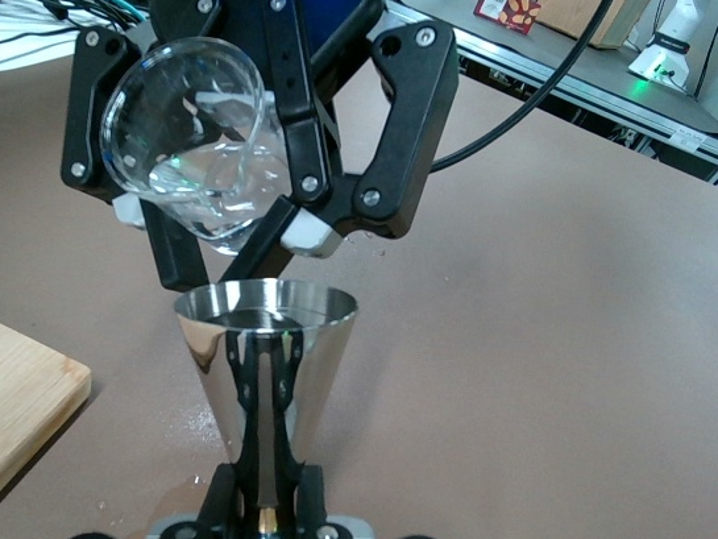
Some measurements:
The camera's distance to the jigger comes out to 117 millimeters.
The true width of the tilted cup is 66 millimeters.
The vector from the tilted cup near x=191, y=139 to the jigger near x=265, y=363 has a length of 95 millimeters.
